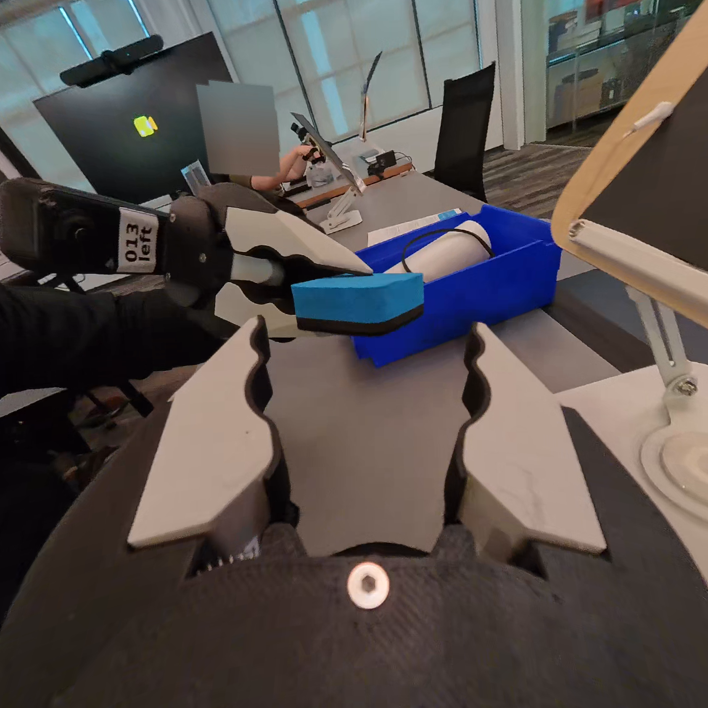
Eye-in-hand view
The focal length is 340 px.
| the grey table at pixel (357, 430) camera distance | 39cm |
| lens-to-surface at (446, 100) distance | 157cm |
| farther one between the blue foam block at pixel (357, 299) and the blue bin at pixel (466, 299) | the blue bin |
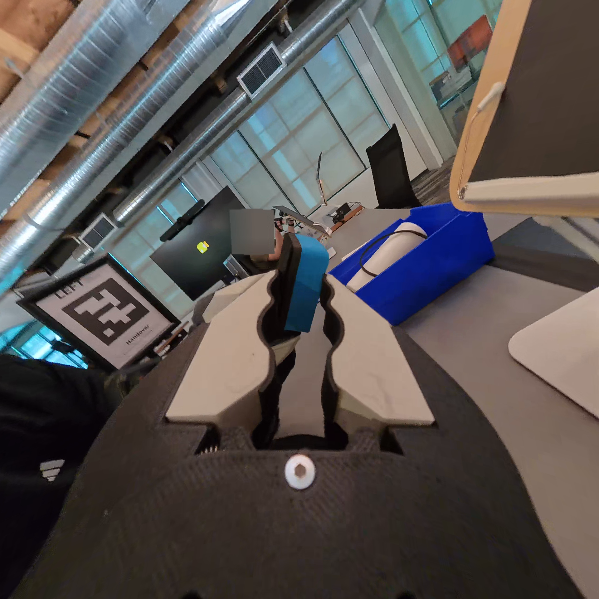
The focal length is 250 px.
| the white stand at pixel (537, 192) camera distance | 14cm |
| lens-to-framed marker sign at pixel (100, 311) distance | 74cm |
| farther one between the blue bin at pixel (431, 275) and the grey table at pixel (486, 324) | the blue bin |
